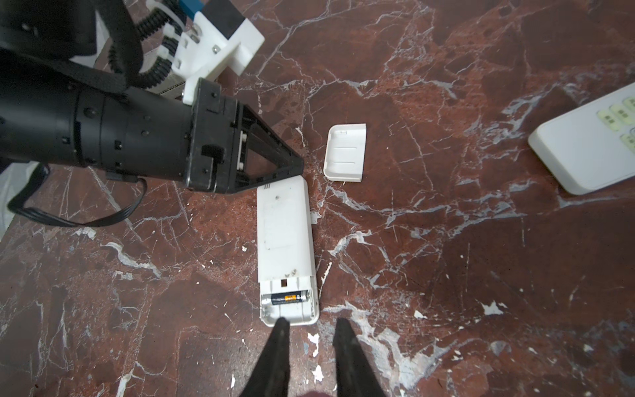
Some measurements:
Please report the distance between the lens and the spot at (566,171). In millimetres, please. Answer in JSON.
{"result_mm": 160}
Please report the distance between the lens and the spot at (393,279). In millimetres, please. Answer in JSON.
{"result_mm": 188}
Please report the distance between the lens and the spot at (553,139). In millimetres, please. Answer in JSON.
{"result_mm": 165}
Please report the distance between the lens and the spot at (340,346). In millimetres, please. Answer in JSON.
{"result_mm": 78}
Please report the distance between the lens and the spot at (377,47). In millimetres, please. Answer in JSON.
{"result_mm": 254}
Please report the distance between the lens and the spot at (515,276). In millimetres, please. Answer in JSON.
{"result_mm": 164}
